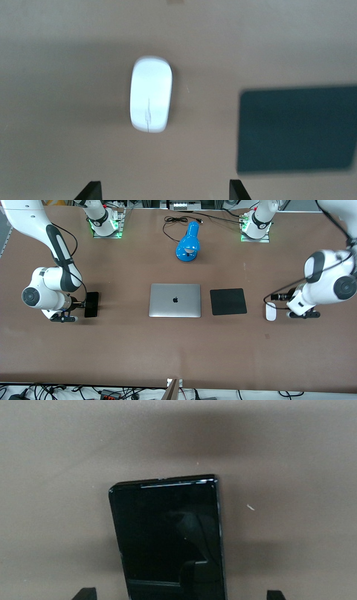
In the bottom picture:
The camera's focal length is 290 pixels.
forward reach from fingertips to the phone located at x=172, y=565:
3.6 cm
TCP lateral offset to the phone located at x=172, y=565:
left: 1.0 cm
